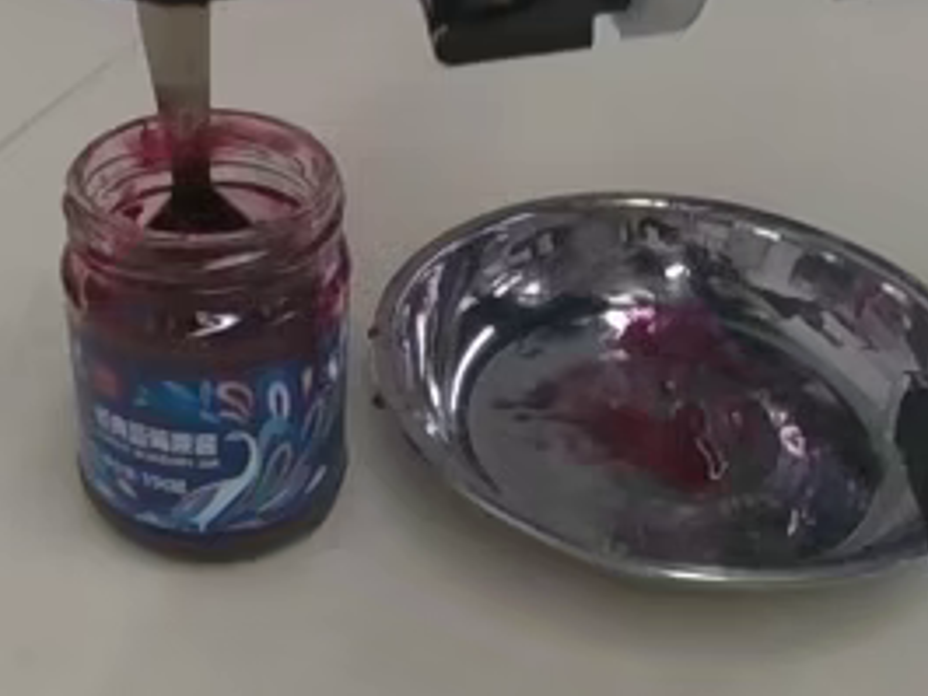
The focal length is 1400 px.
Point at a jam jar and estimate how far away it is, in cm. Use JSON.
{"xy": [208, 334], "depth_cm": 24.8}
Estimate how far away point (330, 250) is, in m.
0.258
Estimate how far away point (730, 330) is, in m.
0.341
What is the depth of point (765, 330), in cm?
33.9
